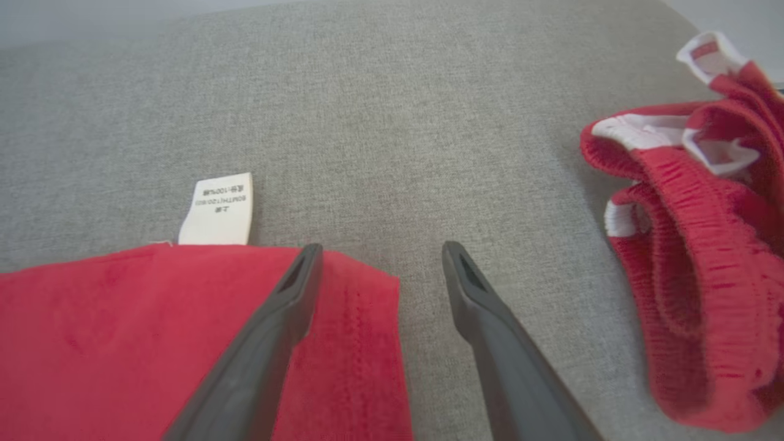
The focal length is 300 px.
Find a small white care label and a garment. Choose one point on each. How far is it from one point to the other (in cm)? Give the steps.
Small white care label: at (216, 225), depth ≈ 12.1 cm
Garment: at (120, 322), depth ≈ 11.6 cm
Offset across the image ≈ 5.4 cm
Depth offset = 12.1 - 11.6 = 0.5 cm
Distance = √(offset across the image² + depth offset²) = √(5.4² + 0.5²) = 5.4 cm
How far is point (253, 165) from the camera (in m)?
0.142
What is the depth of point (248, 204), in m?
0.124
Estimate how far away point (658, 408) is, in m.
0.116
